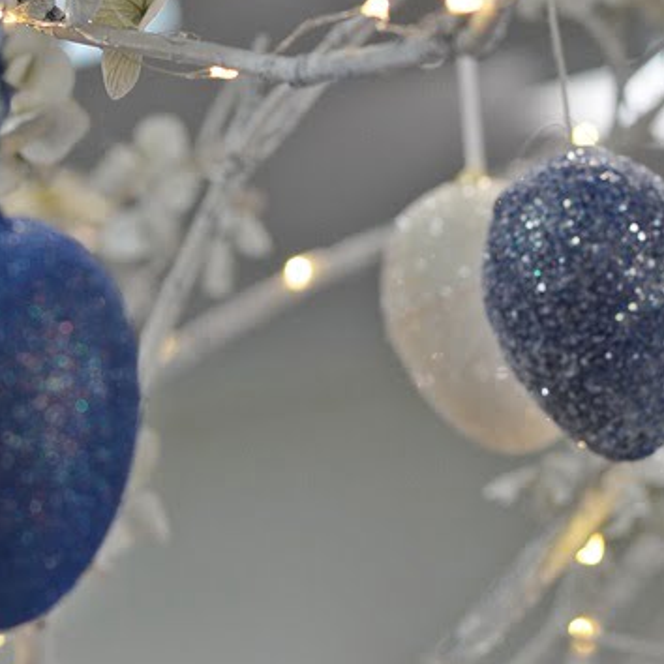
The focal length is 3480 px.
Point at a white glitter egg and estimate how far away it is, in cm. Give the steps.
Pixel: (456, 319)
Opposite edges: (422, 196), (492, 449)
Apparent size = √((492 − 422)² + (449 − 196)²) = 263 px
Actual size ≈ 5.2 cm
Distance = focal length × actual size ÷ apparent size = 3480 × 5.2 ÷ 263 = 68.8 cm
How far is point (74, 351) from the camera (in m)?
0.523
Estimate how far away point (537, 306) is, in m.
0.581
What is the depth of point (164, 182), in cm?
90.2
